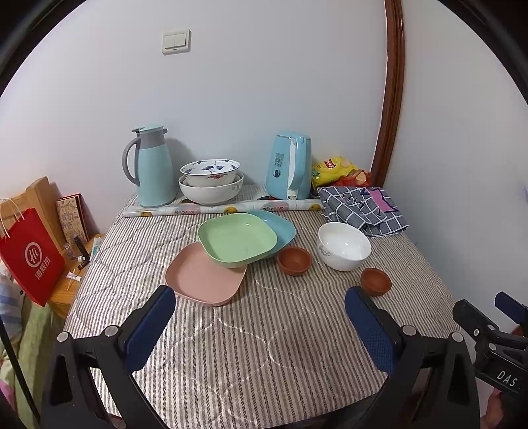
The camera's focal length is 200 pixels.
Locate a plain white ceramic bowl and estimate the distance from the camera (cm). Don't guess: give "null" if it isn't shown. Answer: [344, 246], 44.0 centimeters
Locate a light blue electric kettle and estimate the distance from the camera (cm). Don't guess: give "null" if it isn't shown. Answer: [290, 167], 55.0 centimeters
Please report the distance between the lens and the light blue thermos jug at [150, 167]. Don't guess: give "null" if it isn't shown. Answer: Approx. 49.2 centimeters.
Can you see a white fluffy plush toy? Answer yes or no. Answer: No.
